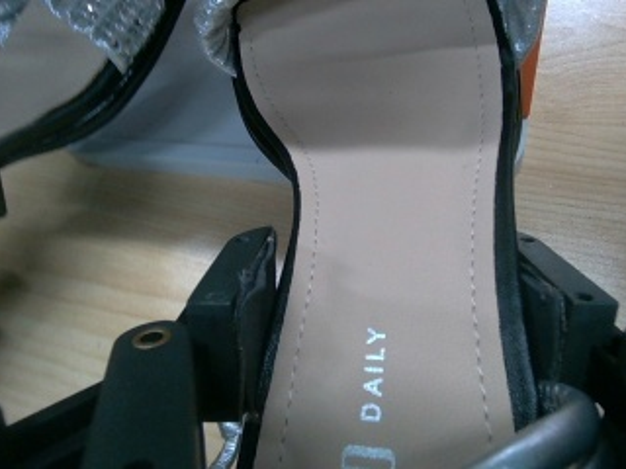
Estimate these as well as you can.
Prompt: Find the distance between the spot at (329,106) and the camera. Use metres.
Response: Estimated at 0.109 metres.

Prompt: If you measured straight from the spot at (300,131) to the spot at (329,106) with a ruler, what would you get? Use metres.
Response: ~0.011 metres

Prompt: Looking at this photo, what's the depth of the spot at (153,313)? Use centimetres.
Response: I'd estimate 18.7 centimetres.

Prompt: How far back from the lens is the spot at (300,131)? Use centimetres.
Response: Roughly 10.6 centimetres.

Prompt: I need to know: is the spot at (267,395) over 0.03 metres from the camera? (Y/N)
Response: Y

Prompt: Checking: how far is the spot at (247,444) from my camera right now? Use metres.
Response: Depth: 0.071 metres.

